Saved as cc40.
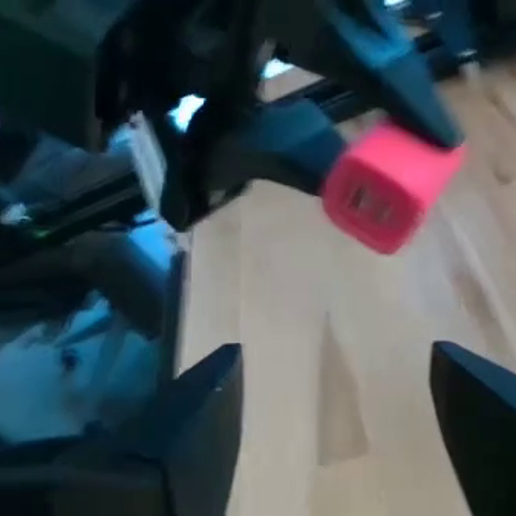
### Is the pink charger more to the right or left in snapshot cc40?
right

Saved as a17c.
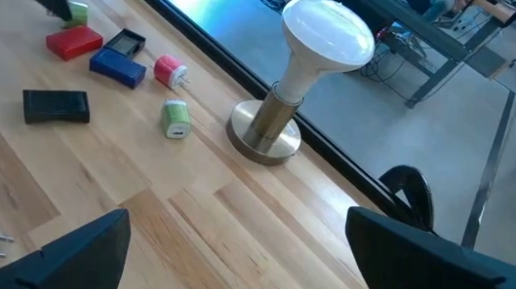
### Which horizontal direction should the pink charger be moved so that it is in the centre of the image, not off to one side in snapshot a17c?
right

